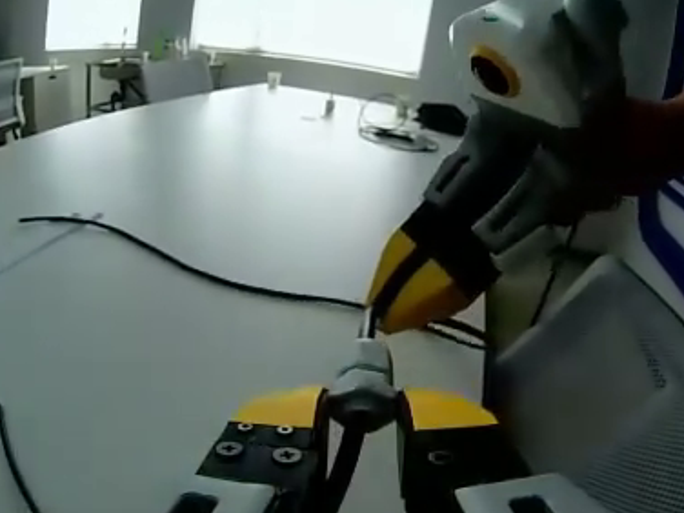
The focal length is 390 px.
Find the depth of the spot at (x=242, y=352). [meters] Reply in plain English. The scene depth at the spot at (x=242, y=352) is 0.36 m.
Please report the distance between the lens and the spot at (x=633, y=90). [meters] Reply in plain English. Along the camera's viewing axis, the spot at (x=633, y=90) is 1.72 m out.
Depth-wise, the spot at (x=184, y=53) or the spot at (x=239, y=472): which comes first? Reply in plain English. The spot at (x=184, y=53) and the spot at (x=239, y=472) differ in depth, and the closer of them is the spot at (x=239, y=472).
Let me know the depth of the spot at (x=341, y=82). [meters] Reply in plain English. The estimated depth of the spot at (x=341, y=82) from the camera is 2.39 m.
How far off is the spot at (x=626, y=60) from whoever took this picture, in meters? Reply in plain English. The distance between the lens and the spot at (x=626, y=60) is 1.67 m.
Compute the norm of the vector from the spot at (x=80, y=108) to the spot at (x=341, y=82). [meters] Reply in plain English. The estimated distance from the spot at (x=341, y=82) to the spot at (x=80, y=108) is 2.86 m.
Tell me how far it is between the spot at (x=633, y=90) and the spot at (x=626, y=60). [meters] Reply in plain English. The segment joining the spot at (x=633, y=90) and the spot at (x=626, y=60) has a length of 0.19 m.
